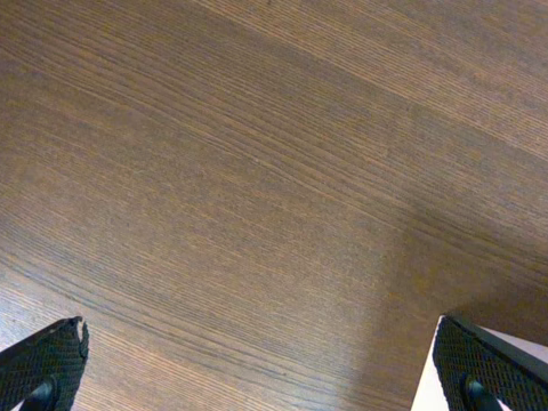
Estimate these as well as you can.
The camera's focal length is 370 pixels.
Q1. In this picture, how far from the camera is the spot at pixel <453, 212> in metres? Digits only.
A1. 0.317

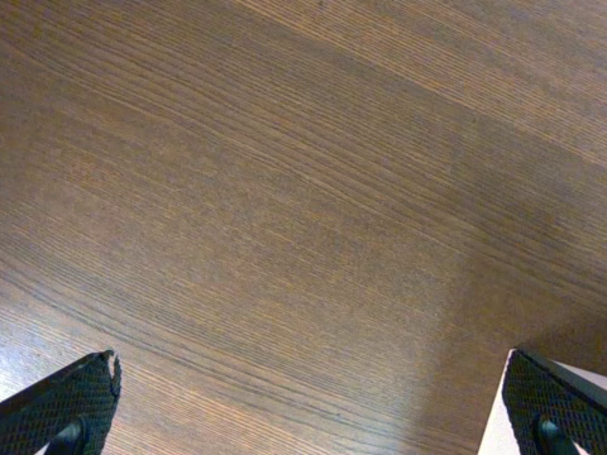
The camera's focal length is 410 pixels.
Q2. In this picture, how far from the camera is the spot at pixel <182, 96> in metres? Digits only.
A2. 0.315

